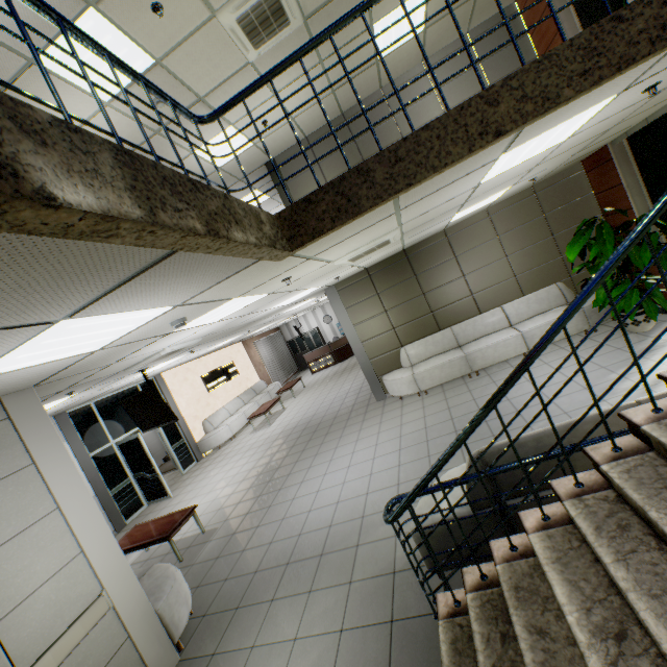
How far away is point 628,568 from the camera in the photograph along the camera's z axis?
167 centimetres

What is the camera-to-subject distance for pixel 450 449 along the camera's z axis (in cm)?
241

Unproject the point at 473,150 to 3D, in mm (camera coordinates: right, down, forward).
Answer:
(887, -1157, 2109)

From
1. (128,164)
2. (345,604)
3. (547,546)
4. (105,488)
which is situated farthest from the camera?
(105,488)

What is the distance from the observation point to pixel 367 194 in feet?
7.51

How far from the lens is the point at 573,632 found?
1679 millimetres

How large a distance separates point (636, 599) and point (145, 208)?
8.69 ft

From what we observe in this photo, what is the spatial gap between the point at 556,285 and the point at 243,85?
7.43 meters

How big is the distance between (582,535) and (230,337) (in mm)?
9231

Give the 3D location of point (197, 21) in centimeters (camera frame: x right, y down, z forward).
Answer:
(-175, -403, 430)

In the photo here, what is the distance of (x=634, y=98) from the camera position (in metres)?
3.25

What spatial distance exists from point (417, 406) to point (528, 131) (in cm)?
567

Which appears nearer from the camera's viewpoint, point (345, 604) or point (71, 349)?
point (71, 349)

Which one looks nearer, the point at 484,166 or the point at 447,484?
the point at 447,484

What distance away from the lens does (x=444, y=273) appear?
8.00 metres

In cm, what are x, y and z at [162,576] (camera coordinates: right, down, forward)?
(-211, 300, 411)

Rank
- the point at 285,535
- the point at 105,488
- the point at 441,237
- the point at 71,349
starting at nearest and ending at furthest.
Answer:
1. the point at 71,349
2. the point at 285,535
3. the point at 441,237
4. the point at 105,488

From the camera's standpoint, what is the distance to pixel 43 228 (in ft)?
2.90

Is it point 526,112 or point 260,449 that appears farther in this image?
point 260,449

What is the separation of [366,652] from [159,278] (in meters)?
3.35

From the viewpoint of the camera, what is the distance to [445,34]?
6832 mm

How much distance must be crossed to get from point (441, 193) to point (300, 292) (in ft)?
12.1

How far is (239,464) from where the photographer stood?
913 centimetres
